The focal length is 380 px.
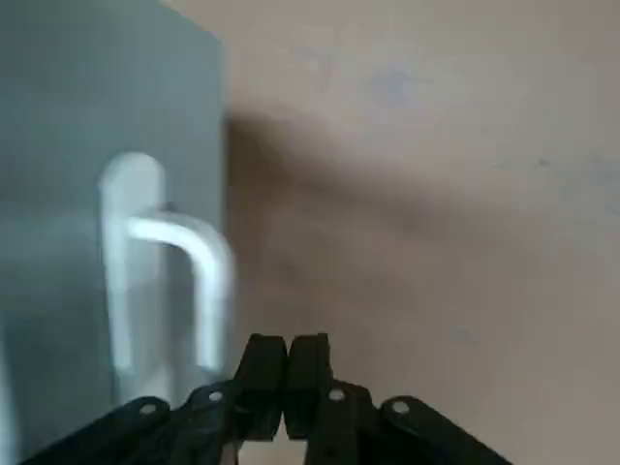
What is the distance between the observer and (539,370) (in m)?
0.393

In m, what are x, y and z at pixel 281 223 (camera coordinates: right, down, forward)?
(-0.032, -0.014, 0.387)

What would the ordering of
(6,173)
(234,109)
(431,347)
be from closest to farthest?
(6,173), (234,109), (431,347)

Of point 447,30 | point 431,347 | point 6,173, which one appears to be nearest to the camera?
point 6,173

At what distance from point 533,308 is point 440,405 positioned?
5.90 inches

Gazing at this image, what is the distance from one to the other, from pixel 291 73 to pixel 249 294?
23.2cm

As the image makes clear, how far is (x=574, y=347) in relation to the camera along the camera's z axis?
0.380m

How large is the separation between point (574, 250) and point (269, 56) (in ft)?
1.114

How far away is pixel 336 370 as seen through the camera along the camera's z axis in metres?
0.428

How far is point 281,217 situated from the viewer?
385 millimetres

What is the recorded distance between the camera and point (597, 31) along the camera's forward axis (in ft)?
0.992

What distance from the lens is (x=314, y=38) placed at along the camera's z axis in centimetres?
33.3

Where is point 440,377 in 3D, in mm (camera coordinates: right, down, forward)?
(140, 155, 412)

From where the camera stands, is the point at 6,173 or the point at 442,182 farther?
the point at 442,182

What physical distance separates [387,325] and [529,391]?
0.171 m

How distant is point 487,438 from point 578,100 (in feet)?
1.201

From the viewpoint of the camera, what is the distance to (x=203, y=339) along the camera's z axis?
13.7 centimetres

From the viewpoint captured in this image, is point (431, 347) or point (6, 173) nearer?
point (6, 173)

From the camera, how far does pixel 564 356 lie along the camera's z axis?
1.263 feet

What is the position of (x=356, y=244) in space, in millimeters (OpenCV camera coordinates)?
(45, 8, 382)

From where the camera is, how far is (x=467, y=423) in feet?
1.390

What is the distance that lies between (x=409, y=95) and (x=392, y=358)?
273 mm

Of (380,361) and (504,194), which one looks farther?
(380,361)
